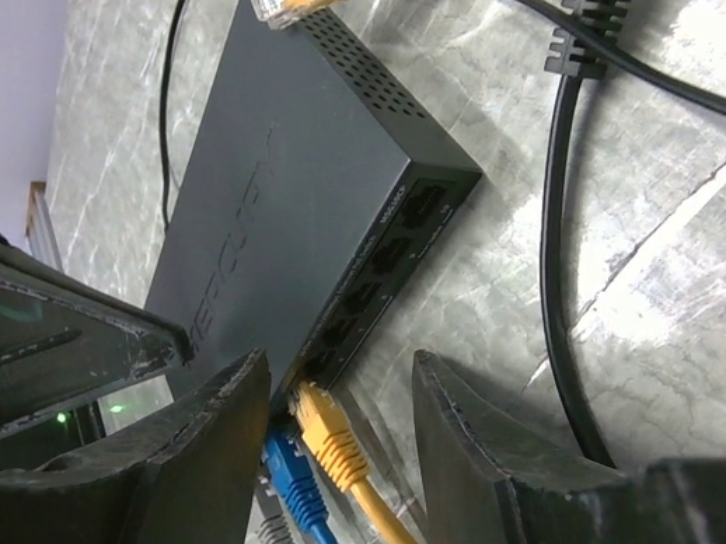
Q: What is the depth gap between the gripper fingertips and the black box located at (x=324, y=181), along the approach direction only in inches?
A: about 1.3 inches
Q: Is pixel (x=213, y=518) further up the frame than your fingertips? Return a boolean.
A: false
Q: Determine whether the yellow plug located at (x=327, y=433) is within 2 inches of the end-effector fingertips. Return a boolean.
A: true
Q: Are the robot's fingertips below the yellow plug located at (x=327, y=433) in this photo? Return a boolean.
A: false
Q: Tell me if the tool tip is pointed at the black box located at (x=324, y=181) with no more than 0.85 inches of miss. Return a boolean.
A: false
